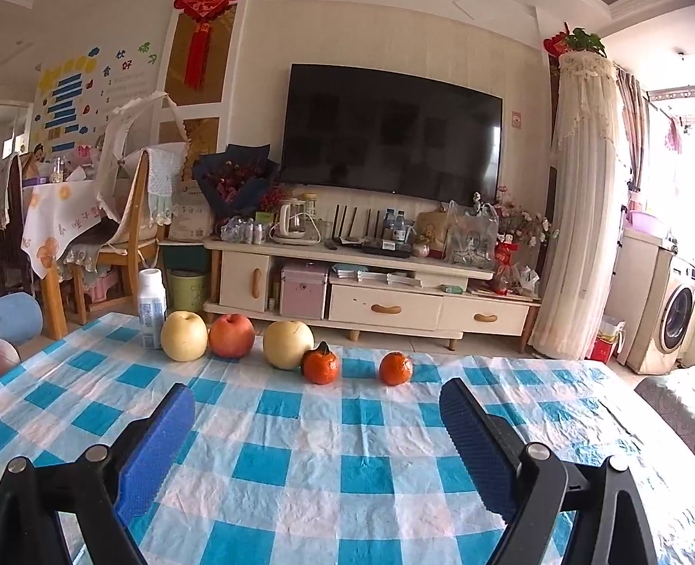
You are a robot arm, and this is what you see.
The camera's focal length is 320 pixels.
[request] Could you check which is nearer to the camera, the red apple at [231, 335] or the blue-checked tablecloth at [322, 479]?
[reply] the blue-checked tablecloth
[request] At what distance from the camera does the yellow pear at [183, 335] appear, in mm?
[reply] 439 mm
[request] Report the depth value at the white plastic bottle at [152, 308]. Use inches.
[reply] 17.8 in
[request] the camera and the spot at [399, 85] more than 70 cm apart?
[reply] yes
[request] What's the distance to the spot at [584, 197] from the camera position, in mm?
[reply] 1317 mm
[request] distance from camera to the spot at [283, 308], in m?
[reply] 1.518 m
